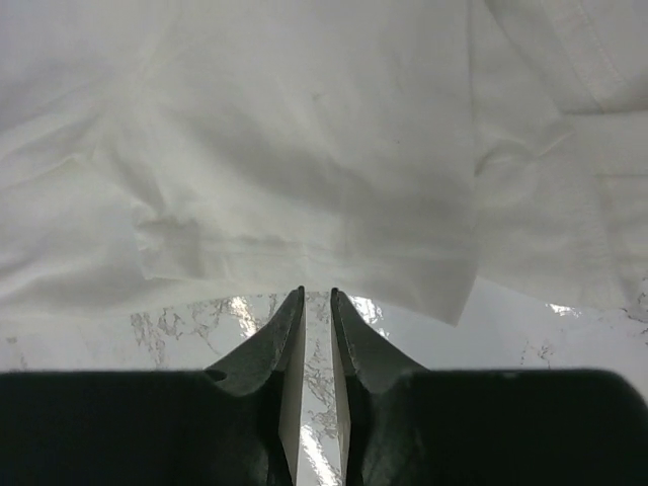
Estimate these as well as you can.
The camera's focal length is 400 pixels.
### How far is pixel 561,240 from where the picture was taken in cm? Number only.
16.3

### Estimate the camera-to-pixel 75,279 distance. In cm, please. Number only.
26.3

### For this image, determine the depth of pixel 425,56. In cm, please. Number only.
15.7

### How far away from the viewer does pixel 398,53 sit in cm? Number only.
15.9

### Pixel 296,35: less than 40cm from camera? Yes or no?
Yes

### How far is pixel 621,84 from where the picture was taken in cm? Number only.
14.0

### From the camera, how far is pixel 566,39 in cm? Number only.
14.1

